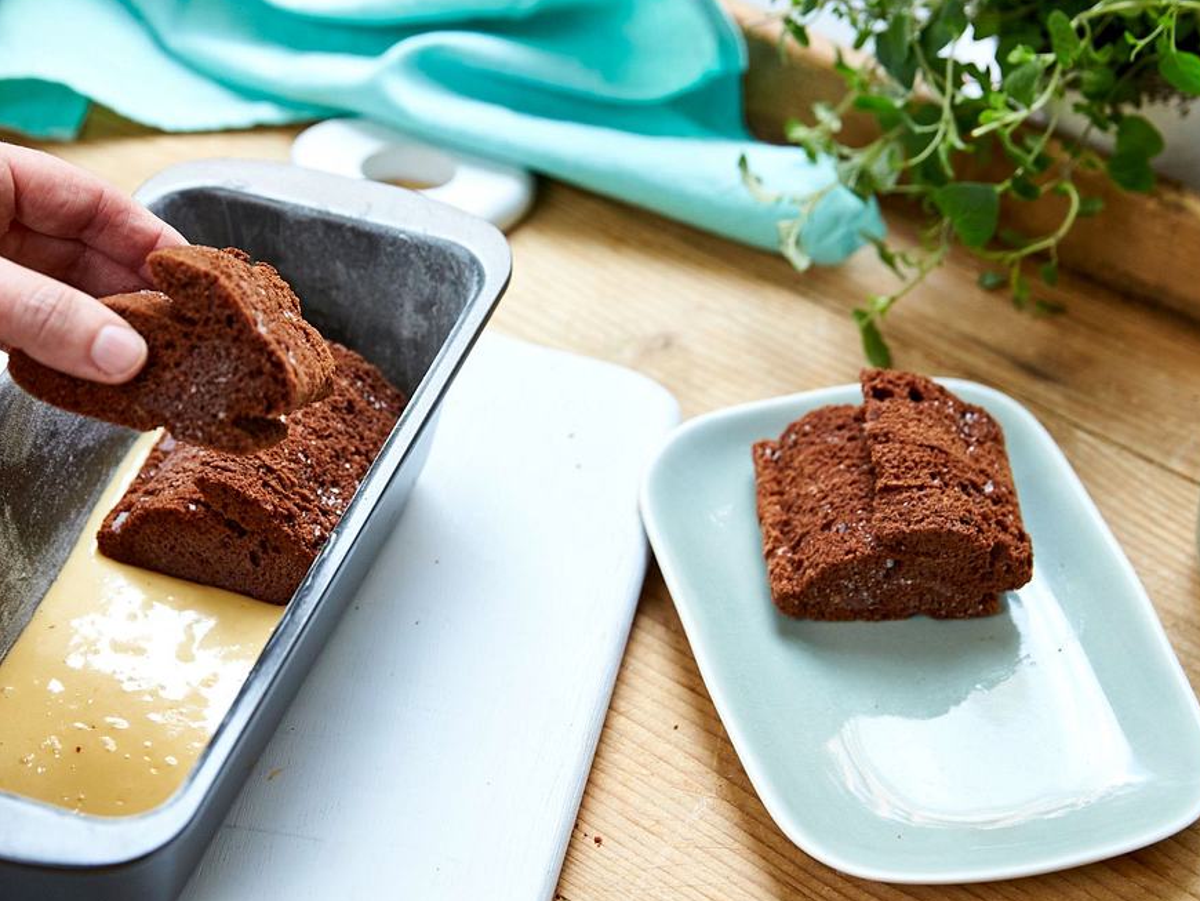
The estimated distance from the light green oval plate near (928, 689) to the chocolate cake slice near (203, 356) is 8.9 in.
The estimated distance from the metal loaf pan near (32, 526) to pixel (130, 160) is 8.4 in.
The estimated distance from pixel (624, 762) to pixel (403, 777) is 2.5 in.
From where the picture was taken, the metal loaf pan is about 25.8 in away.
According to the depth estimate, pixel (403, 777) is 24.9 in from the camera.
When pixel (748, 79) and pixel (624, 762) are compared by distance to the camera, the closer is pixel (624, 762).
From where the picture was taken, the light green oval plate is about 25.7 in away.
